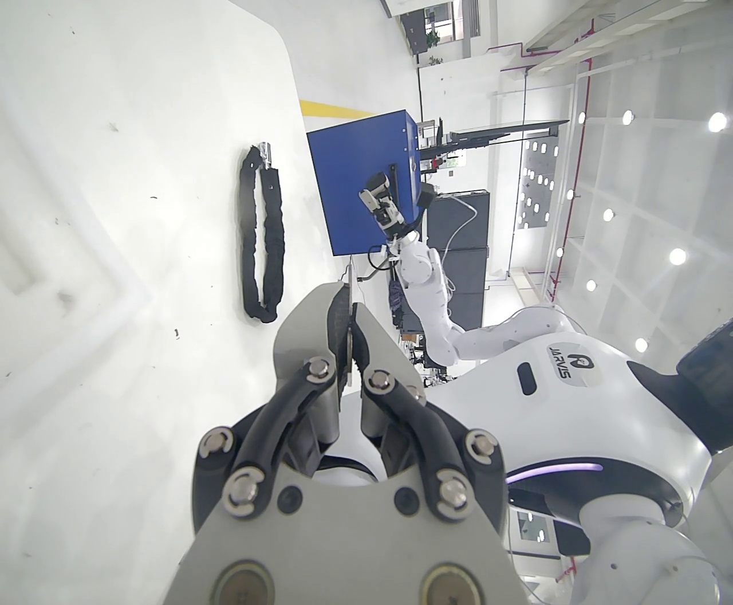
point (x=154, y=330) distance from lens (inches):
10.8
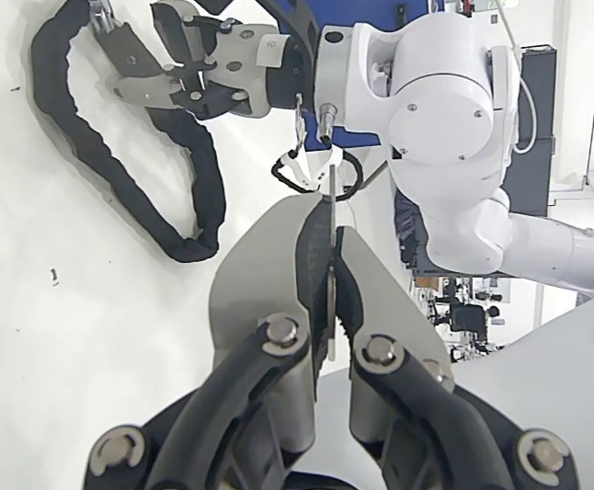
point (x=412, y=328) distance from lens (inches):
3.9
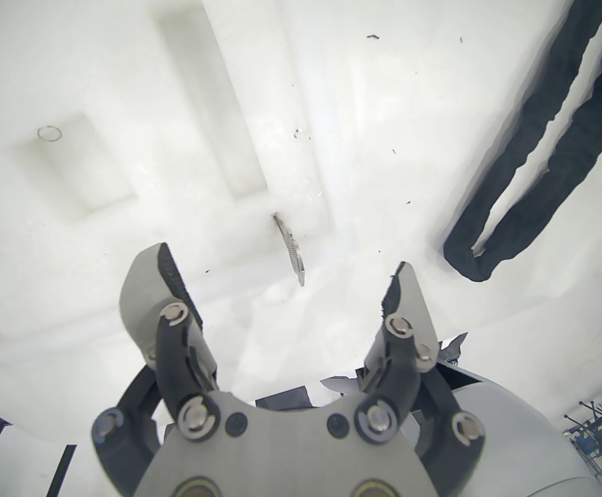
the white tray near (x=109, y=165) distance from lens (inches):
4.4
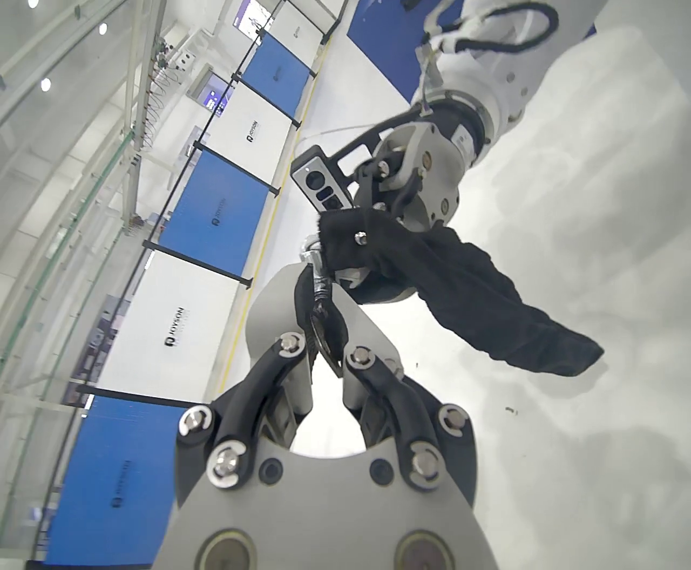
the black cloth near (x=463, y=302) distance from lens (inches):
5.0
